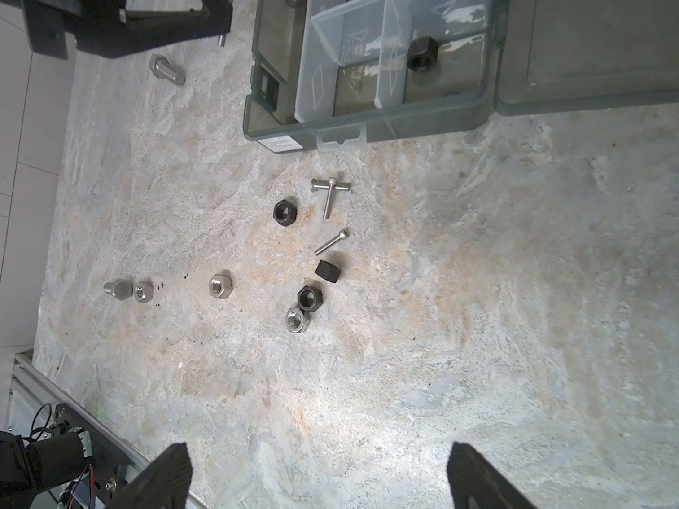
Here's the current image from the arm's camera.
(1) Someone ordered these by distance from the lens, farthest first: the thick bolt at pixel (119, 289), then the black nut at pixel (422, 54). Is that wrong or correct?
Solution: correct
(2) Answer false or true: the silver nut at pixel (296, 320) is to the right of the black nut at pixel (422, 54).
Solution: false
(3) If a plate must go to the left of both the black nut at pixel (422, 54) and the silver nut at pixel (296, 320) in the image, which one must it go beside, the black nut at pixel (422, 54) or the silver nut at pixel (296, 320)?
Solution: the silver nut
(4) Seen from the camera, would moving rightward make the gripper's sideways miss of the thick bolt at pixel (119, 289) worse?
Solution: yes
(5) If the gripper visits the thick bolt at pixel (119, 289) and then comes home, is the homeward part of the trip rightward as seen from the wrist camera?
Solution: yes
(6) Which wording, closer to or farther from, turns 'the black nut at pixel (422, 54) is ___ the lens than the thick bolt at pixel (119, 289)' into an incorrect statement?
Solution: farther from
